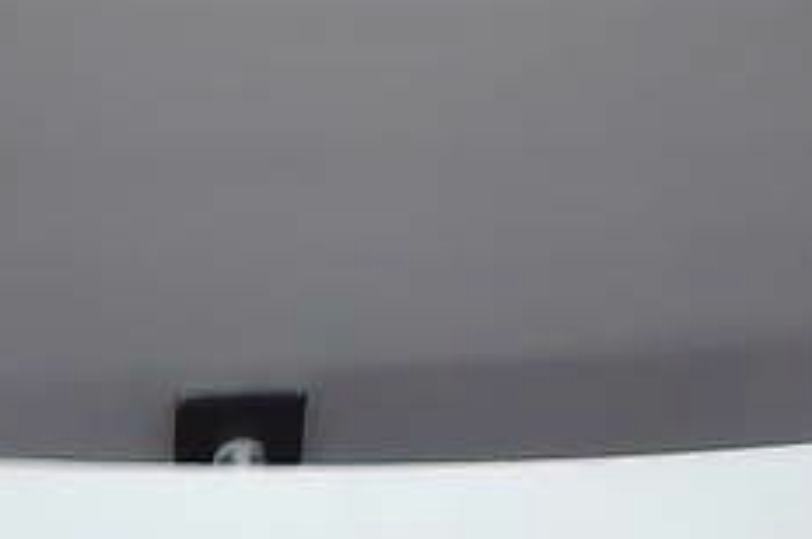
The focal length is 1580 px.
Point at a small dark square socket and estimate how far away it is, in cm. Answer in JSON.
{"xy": [239, 428], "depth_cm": 106.2}
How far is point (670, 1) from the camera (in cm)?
90.9
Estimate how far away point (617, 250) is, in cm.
102.3
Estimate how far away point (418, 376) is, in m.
1.067
